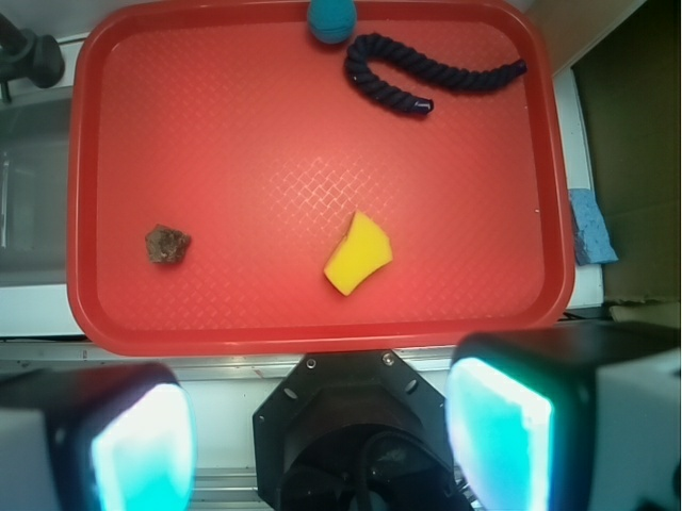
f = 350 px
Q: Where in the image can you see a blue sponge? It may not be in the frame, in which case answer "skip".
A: (591, 227)
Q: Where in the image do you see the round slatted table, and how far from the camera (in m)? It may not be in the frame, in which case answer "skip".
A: skip
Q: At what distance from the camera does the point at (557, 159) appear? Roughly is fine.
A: 0.29 m
